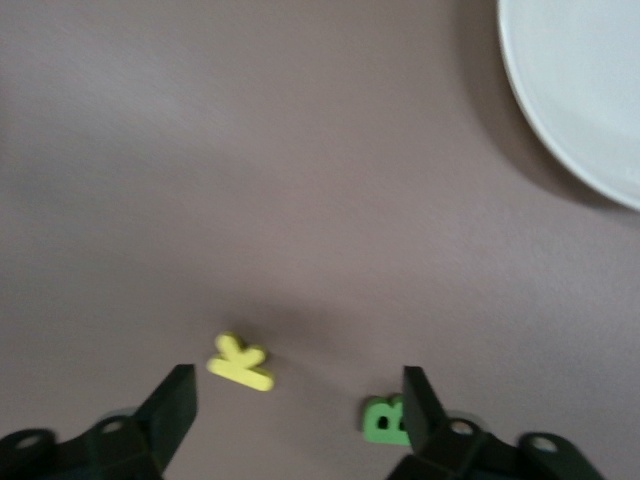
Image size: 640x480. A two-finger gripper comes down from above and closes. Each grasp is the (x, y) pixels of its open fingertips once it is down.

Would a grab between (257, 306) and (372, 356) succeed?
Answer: No

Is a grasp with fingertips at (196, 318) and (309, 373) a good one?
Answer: Yes

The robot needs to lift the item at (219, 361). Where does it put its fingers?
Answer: [[231, 395], [262, 324]]

